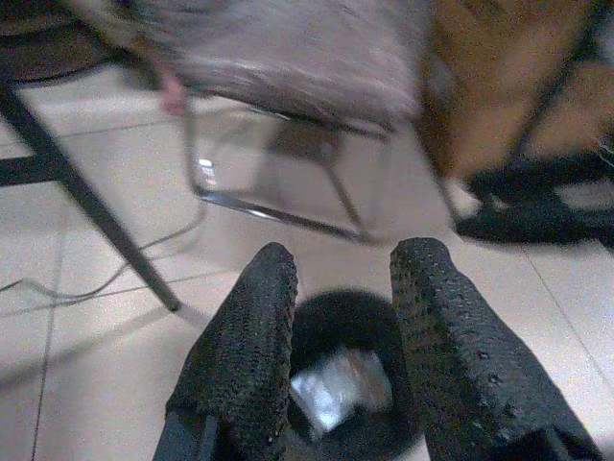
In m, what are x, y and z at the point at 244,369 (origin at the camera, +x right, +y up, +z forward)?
(-0.010, -0.021, 0.061)

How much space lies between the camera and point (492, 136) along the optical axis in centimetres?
91.4

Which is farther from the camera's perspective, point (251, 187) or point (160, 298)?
point (251, 187)

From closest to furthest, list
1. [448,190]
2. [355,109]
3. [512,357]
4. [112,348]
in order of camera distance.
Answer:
[512,357] → [355,109] → [112,348] → [448,190]

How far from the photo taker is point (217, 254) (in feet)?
2.987

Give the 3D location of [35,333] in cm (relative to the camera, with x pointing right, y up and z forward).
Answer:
(-56.9, -20.9, 80.7)

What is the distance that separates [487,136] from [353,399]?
653 millimetres

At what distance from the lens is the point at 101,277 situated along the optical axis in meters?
0.871

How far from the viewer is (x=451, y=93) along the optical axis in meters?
0.932

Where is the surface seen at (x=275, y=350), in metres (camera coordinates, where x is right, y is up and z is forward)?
(-0.006, -0.020, 0.065)

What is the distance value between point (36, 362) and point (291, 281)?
2.994 feet

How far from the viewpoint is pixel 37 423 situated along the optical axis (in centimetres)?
72.7

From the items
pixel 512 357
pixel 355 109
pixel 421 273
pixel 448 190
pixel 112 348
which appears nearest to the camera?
pixel 512 357

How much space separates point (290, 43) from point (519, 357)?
2.248 feet

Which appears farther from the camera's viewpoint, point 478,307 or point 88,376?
point 88,376

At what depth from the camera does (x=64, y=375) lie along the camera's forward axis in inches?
30.33

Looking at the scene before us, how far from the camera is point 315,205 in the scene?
0.985m

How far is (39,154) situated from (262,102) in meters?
0.354

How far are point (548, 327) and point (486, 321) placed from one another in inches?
36.82

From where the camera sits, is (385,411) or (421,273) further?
(385,411)

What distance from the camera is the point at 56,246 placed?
0.905 m

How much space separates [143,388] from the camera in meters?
0.762

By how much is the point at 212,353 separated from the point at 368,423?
28.32 inches
